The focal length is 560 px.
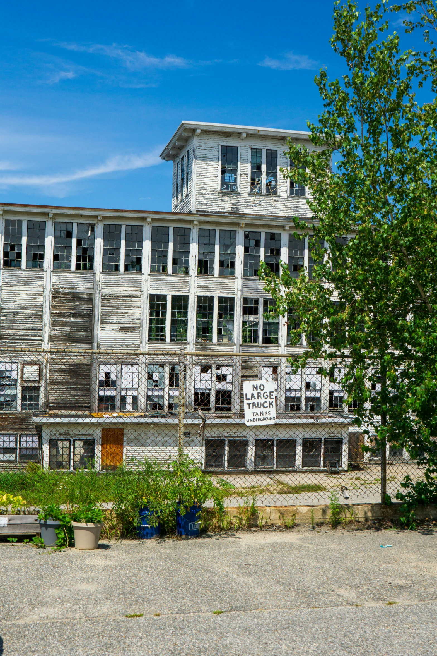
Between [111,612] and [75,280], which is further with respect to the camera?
[75,280]

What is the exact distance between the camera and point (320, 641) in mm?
4926

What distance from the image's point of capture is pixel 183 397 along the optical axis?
28.8 feet

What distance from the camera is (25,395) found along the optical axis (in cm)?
2984

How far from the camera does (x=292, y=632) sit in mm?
5070

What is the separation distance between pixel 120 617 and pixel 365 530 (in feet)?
14.5

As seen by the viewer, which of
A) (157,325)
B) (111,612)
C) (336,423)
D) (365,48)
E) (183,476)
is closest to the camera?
(111,612)

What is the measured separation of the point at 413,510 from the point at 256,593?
387 centimetres

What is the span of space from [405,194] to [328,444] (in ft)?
81.6

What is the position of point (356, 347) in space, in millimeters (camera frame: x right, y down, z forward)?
(2164, 300, 8766)

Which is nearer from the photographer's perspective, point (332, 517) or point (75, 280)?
point (332, 517)

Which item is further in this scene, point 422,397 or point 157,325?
point 157,325

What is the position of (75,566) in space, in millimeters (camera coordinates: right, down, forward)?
(-1700, 2822, 6617)

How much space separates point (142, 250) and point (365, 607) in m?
26.3

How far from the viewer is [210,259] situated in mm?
31250

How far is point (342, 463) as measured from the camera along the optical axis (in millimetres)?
25516

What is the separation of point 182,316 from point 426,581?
24.8m

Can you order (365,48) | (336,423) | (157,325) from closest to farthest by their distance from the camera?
1. (365,48)
2. (336,423)
3. (157,325)

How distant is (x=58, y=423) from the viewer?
28781 mm

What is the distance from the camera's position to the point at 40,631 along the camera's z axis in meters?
4.99

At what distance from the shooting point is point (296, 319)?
35.2 feet

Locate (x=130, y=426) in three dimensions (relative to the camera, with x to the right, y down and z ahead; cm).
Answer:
(-469, 527, 2989)

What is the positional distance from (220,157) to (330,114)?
912 inches
